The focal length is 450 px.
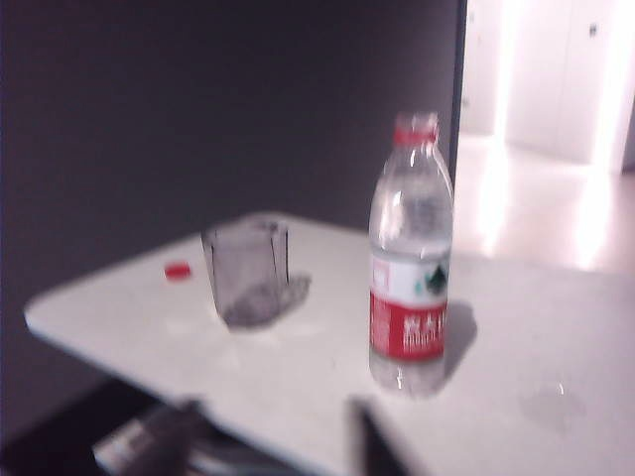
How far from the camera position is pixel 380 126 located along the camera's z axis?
1845 mm

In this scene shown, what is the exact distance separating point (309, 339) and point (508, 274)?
296 millimetres

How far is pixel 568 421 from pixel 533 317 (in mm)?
161

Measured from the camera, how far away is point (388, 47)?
1772 mm

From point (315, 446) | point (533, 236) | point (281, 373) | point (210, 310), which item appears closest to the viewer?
point (315, 446)

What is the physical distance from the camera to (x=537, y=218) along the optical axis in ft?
9.683

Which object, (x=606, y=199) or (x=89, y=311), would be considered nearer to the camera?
(x=89, y=311)

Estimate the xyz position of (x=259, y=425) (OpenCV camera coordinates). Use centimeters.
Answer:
(-4.9, 14.5, 34.7)

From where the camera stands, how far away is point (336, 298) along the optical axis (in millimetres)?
541

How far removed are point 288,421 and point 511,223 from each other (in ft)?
9.317

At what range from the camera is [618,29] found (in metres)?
3.529

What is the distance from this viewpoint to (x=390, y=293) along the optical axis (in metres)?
0.340

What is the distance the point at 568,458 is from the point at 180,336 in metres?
0.360

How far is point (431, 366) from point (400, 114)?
1.712m

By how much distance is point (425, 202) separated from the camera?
0.317m

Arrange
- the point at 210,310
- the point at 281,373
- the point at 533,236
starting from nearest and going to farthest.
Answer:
the point at 281,373 → the point at 210,310 → the point at 533,236

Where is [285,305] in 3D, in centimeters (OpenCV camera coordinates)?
(-4.4, 8.1, 52.8)

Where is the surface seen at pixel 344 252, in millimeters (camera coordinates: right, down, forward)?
(33, 24, 686)

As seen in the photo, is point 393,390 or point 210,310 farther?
point 210,310

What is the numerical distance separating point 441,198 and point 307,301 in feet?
0.852

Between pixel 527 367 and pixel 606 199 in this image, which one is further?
pixel 606 199

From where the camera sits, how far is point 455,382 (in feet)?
1.273

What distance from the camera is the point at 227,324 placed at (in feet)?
1.596
